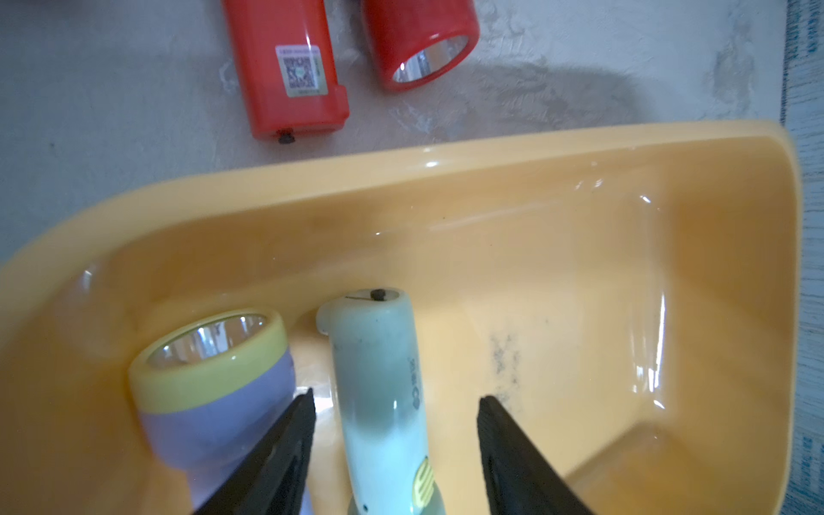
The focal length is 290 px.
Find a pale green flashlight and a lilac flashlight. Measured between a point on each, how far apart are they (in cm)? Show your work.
Pale green flashlight: pixel (379, 379), depth ≈ 10.5 cm
Lilac flashlight: pixel (214, 401), depth ≈ 8.6 cm
Offset in the image plane ≈ 4.8 cm
Depth offset = 10.5 - 8.6 = 1.9 cm
Straight-line distance = sqrt(offset in the image plane^2 + depth offset^2) = sqrt(4.8^2 + 1.9^2) = 5.2 cm
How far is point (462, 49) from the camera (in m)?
0.131
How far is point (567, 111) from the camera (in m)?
0.186
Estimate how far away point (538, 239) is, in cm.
17.8
